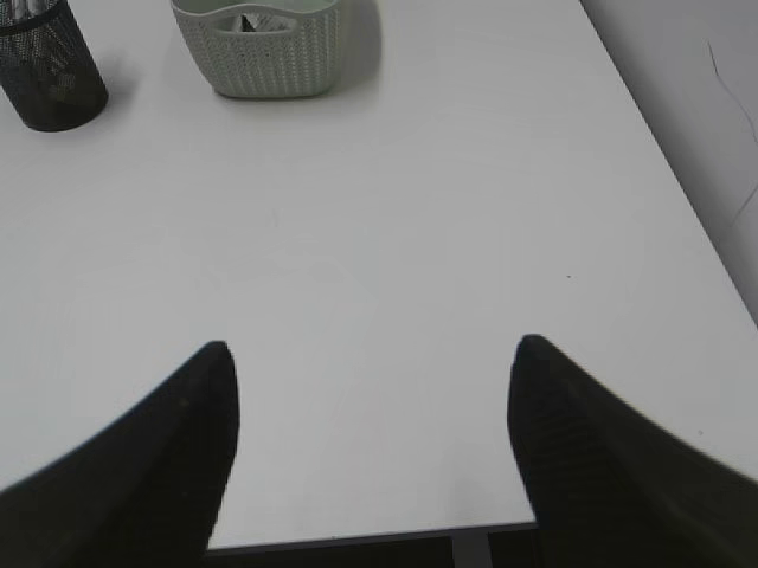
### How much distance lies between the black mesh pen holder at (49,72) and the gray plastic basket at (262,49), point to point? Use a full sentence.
Between the black mesh pen holder at (49,72) and the gray plastic basket at (262,49), the distance is 17.2 cm.

